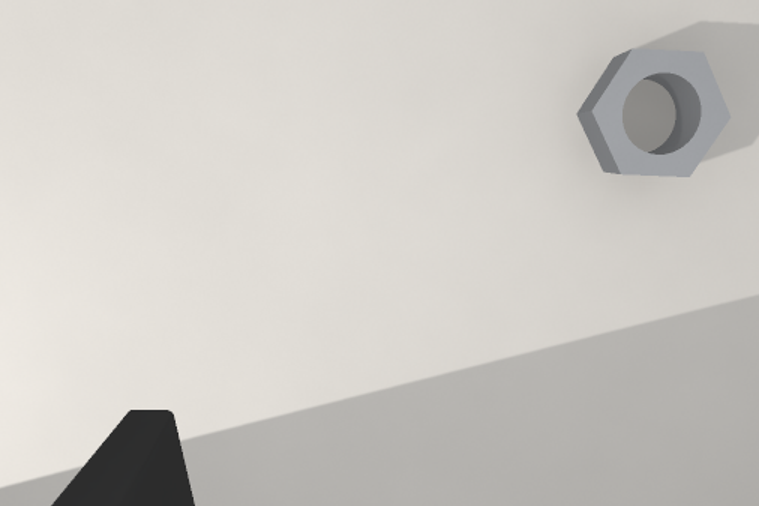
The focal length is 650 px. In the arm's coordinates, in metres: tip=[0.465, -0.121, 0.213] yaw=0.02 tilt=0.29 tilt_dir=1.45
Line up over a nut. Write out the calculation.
Nut: pixel (689, 102)
Going straight down, the gripper lands at: (460, 276)
Offset right in the picture ≈ 0.062 m
Offset up in the picture ≈ 0.050 m
Picture right, in the arm's axes = (cos(yaw), sin(yaw)) = (cos(0.02), sin(0.02)) = (1.000, 0.020)
Picture up, in the arm's axes = (-sin(yaw), cos(yaw)) = (-0.020, 1.000)
Move = offset right · picture right + offset up · picture up = 0.062 · (1.000, 0.020) + 0.050 · (-0.020, 1.000) = (0.061, 0.051) m
New position = tip + move = (0.465, -0.121) + (0.061, 0.051) = (0.526, -0.070) m
Distance to move = √(0.061² + 0.051²) = 0.080 m
Lined up to begin with (within 0.02 m)? 0.080 ≥ 0.02, so no
